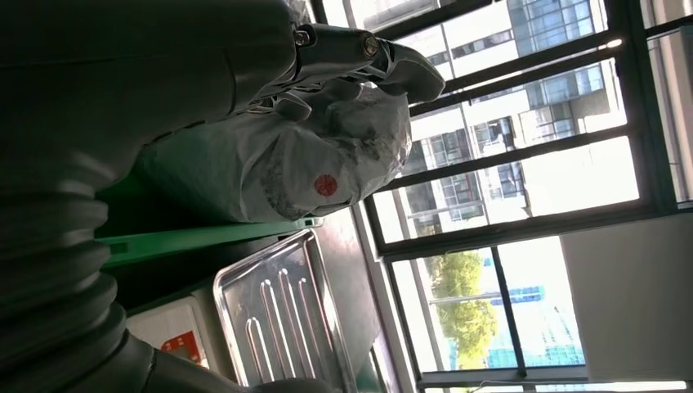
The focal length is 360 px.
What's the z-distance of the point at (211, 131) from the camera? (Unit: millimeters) 335 mm.
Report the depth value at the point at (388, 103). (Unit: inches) 13.2 in.
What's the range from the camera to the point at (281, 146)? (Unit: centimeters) 33.2 cm.
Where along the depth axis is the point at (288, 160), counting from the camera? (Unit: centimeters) 32.9 cm.
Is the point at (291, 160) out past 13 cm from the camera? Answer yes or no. Yes.
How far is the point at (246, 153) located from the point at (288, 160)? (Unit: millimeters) 41 mm.
